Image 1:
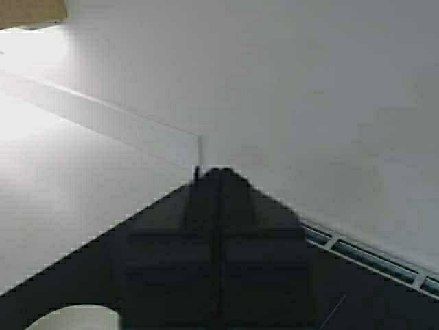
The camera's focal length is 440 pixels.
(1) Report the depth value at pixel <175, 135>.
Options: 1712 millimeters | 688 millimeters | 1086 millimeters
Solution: 1086 millimeters
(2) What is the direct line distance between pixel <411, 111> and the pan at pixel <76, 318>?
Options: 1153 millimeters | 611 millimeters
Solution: 611 millimeters
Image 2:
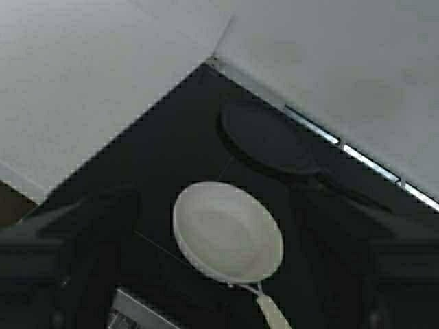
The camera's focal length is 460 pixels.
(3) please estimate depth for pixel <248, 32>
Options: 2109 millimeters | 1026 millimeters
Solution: 1026 millimeters
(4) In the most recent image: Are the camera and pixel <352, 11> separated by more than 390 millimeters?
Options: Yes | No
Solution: Yes
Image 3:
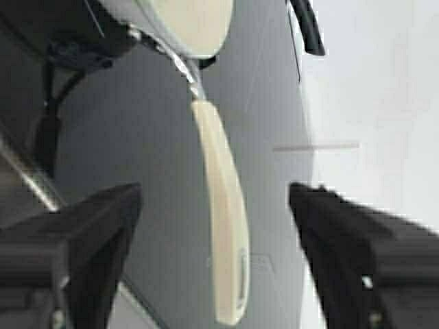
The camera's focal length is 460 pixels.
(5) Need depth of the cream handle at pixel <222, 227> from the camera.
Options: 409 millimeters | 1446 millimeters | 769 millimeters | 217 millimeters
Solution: 217 millimeters
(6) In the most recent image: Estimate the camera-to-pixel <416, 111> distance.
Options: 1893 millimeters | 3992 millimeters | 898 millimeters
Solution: 898 millimeters
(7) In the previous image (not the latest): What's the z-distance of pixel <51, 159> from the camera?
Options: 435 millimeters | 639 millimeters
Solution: 639 millimeters
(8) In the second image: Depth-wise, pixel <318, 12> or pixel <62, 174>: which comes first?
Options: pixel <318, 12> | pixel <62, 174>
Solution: pixel <62, 174>
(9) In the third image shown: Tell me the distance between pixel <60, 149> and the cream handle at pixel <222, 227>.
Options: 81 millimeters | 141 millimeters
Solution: 81 millimeters
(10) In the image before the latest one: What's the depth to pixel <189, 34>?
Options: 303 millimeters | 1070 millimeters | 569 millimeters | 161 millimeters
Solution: 1070 millimeters
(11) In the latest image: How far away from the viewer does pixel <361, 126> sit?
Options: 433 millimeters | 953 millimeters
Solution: 953 millimeters
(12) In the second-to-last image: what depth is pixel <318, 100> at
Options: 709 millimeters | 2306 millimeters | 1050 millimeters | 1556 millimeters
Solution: 1050 millimeters
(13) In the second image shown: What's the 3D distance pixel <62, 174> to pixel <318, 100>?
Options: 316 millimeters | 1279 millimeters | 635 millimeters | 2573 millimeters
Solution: 635 millimeters
